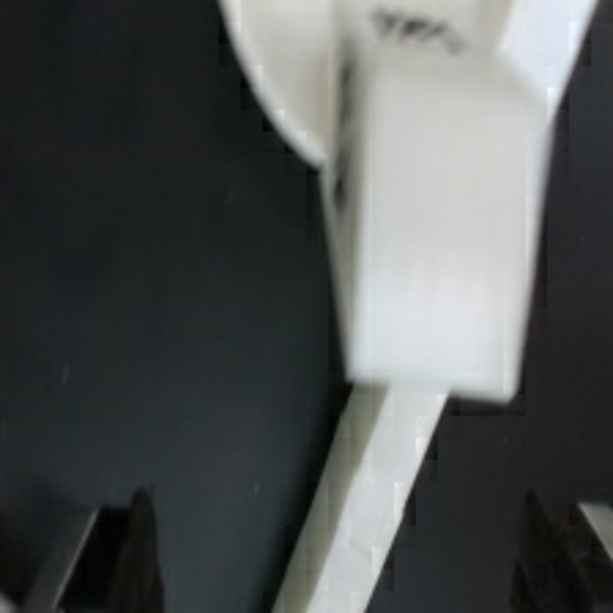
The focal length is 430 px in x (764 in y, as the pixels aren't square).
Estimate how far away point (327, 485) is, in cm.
18.3
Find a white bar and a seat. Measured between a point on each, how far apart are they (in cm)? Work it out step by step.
White bar: pixel (370, 493), depth ≈ 16.3 cm
Seat: pixel (288, 69), depth ≈ 15.3 cm
Gap across the image ≈ 9.2 cm
Depth gap = 16.3 − 15.3 = 1.0 cm
Distance = √(gap across the image² + depth gap²) = √(9.2² + 1.0²) = 9.3 cm
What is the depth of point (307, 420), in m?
0.188
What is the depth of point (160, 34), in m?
0.156
